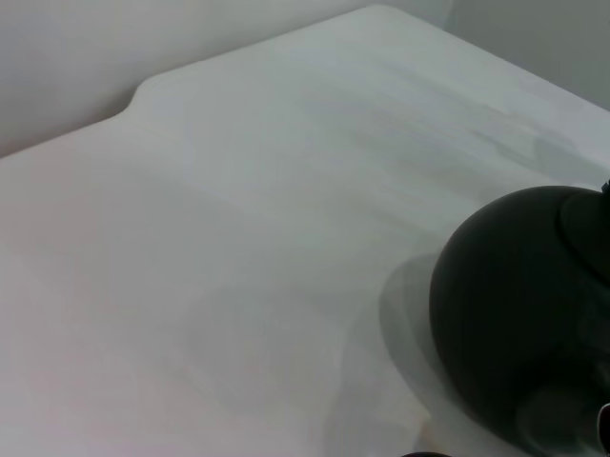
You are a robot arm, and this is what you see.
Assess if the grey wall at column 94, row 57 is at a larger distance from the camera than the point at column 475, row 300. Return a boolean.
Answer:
true
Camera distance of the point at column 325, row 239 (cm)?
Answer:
The range from the camera to the point at column 325, row 239 is 32.5cm.
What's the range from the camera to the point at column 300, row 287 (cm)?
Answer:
Seen from the camera, the point at column 300, row 287 lies at a depth of 29.3cm.
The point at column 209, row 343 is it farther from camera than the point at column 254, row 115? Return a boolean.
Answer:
false
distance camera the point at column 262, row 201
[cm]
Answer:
The camera is separated from the point at column 262, row 201 by 33.7cm.
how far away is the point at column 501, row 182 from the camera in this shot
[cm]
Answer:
Along the camera's viewing axis, the point at column 501, row 182 is 41.8cm out.
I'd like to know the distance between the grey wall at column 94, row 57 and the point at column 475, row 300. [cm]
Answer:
The distance from the grey wall at column 94, row 57 to the point at column 475, row 300 is 27.5cm.
